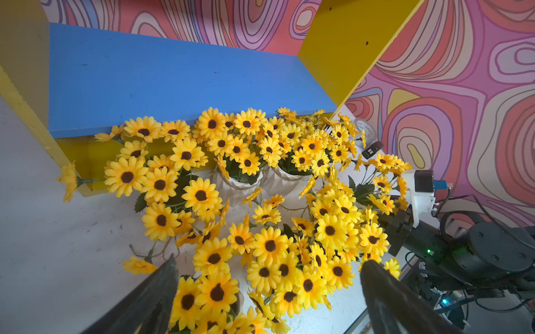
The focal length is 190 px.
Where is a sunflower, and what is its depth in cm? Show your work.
Location: (125, 173)
Endpoints: (118, 159), (132, 188)
Size in the image = √((132 - 118)² + (188 - 159)²) = 32 px
Physical size ≈ 3.0 cm
Depth = focal length × physical size / size in the image = 190 × 3.0 / 32 = 17.8 cm
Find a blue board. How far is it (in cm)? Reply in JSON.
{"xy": [119, 77], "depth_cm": 26.4}
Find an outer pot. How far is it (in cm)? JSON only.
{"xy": [235, 190], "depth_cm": 32.6}
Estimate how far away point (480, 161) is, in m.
0.552
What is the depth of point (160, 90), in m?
0.279
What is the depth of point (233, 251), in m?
0.195
